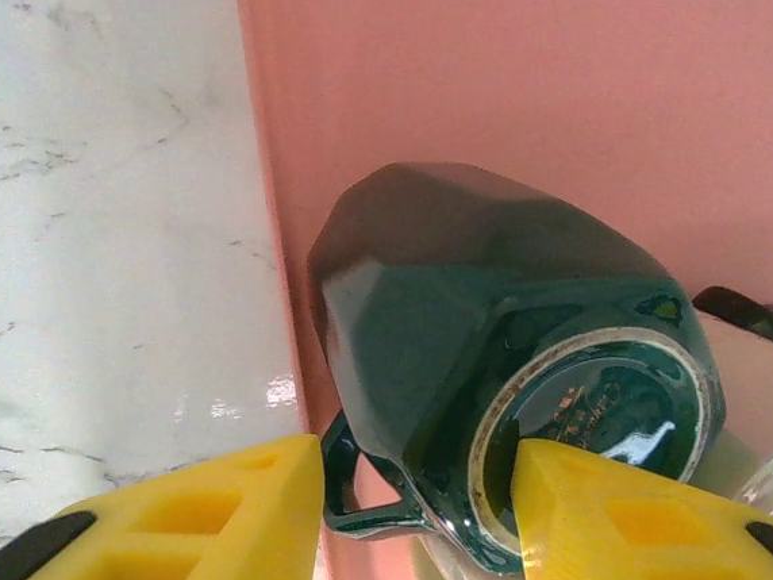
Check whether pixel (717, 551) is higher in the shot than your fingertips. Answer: No.
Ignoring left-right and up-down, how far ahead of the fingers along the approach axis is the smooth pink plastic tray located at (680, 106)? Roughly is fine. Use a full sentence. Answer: For the fingertips to be even with the smooth pink plastic tray located at (680, 106), the arm must advance 14 centimetres.
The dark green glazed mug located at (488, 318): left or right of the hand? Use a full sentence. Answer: To line up with the dark green glazed mug located at (488, 318), the gripper must shift right.
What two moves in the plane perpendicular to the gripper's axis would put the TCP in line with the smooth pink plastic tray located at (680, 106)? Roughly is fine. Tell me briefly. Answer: Shift 10 centimetres to the right and 4 centimetres up.
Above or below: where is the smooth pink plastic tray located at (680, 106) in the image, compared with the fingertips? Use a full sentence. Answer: In the image, the smooth pink plastic tray located at (680, 106) is above the fingertips.
